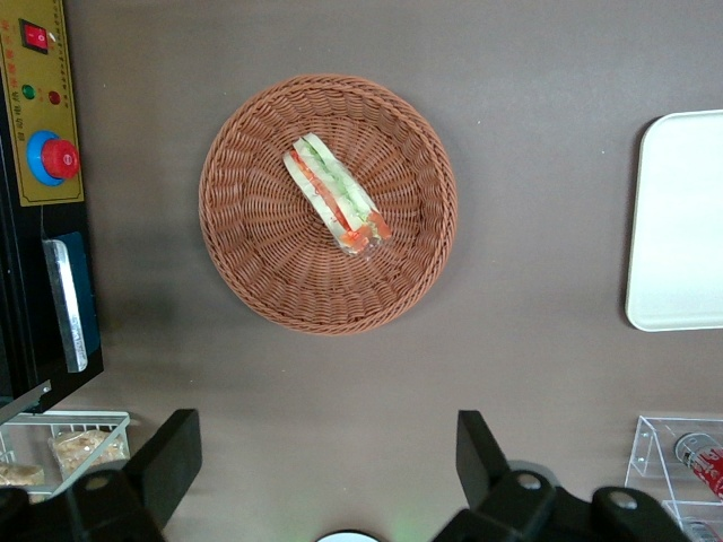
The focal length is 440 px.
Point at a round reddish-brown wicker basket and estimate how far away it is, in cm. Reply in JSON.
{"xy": [275, 253], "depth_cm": 55.2}
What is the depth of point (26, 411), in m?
0.476
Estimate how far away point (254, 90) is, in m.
0.515
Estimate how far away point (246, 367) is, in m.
0.615
